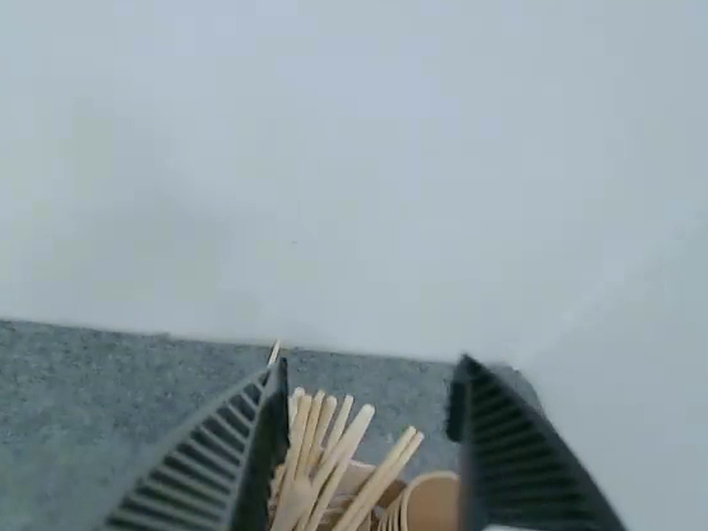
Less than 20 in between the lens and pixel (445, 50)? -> Yes
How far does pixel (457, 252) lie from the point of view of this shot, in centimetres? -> Around 54.7 cm
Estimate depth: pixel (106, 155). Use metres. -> Around 0.365 m
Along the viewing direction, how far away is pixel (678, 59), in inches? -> Around 18.1 in
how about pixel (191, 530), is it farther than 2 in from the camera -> Yes
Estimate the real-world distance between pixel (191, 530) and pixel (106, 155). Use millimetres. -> Around 333 mm
